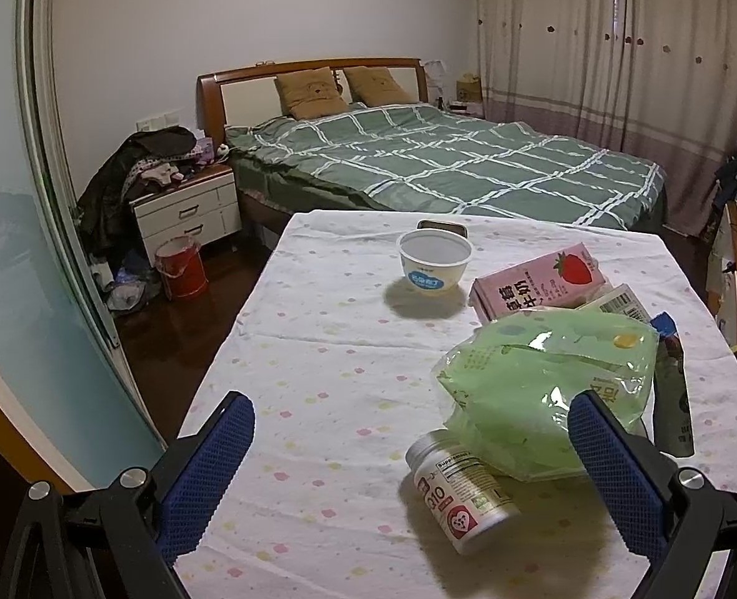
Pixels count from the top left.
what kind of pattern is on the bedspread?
white crisscrossing lines
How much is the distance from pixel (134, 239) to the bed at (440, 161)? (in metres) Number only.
1.589
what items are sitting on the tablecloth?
a tub, a pink box, a green package, a bottle, a dark wrapper and a phone-like object
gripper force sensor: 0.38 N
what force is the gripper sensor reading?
0.38 N
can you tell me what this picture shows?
a robot gripper is over a cloth-covered table holding a few packaged goods, with a bedroom behind it.
